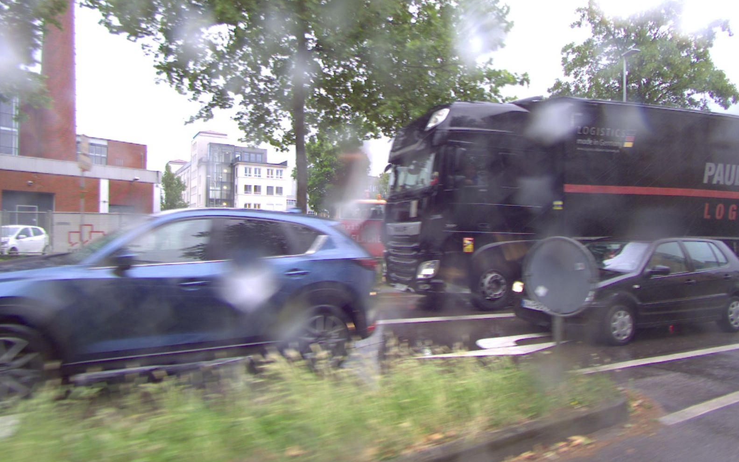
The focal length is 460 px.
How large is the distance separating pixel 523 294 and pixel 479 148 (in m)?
4.20

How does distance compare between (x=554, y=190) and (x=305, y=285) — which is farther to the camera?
(x=554, y=190)

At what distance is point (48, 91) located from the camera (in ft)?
49.3

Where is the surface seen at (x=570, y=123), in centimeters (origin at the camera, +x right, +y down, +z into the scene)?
(395, -204, 926)

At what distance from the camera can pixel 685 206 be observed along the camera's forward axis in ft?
33.9

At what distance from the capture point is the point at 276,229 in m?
4.58

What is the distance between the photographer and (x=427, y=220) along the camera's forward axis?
8.45 meters

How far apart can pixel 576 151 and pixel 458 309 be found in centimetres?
396

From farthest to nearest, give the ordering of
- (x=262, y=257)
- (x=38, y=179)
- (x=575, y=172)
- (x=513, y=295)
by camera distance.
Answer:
(x=38, y=179), (x=575, y=172), (x=513, y=295), (x=262, y=257)

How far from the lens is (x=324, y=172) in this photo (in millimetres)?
40572

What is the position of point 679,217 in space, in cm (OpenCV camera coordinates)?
(664, -28, 1021)

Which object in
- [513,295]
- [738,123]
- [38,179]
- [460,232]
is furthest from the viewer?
[38,179]

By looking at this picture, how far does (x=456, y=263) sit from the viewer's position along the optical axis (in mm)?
8247

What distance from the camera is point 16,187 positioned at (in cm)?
2505

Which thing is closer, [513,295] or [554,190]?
[513,295]

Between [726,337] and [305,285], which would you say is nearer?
[305,285]

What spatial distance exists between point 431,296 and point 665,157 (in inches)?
227

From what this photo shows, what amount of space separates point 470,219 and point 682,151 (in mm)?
5404

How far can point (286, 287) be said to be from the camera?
452cm

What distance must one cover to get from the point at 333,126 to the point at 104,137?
178 feet

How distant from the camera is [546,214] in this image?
369 inches

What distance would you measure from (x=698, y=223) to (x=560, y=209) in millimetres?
3576

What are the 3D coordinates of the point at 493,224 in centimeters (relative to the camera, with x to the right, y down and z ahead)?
(220, -10, 835)
